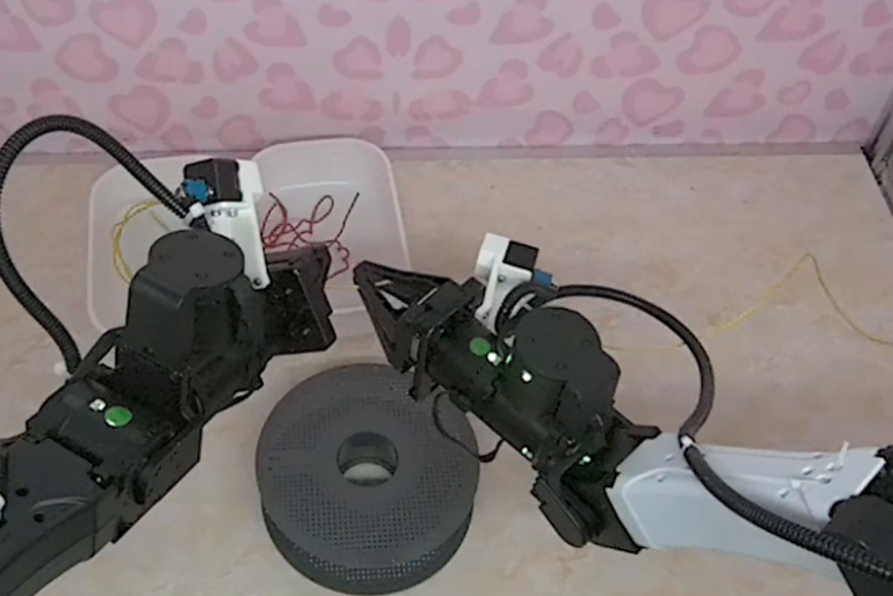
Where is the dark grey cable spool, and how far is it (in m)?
(384, 522), 0.863 m
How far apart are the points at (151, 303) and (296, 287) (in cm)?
13.3
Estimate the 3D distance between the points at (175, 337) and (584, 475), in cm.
29.8
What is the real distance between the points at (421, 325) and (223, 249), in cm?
18.6
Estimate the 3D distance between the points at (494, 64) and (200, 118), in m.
0.356
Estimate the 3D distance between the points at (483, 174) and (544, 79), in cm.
13.1
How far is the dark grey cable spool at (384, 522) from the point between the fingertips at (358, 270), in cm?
21.9
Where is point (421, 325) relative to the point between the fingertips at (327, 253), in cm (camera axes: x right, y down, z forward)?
6.8, 5.1, -5.7
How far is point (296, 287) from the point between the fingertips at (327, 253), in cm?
10.9
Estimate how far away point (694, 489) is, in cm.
60.7
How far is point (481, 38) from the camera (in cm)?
114.1
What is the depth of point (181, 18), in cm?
111.8
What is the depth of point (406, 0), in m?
1.105
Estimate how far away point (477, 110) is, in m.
1.221
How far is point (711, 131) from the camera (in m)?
1.251
